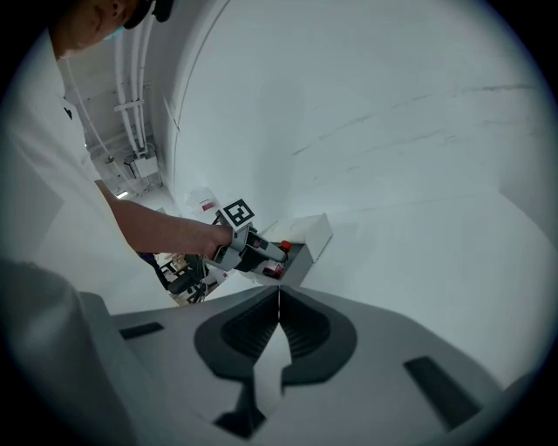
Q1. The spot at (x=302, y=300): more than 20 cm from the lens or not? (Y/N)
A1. N

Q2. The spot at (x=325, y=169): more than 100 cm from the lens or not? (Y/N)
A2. N

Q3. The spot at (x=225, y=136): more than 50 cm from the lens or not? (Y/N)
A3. Y

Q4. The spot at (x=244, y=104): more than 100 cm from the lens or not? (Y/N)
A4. N

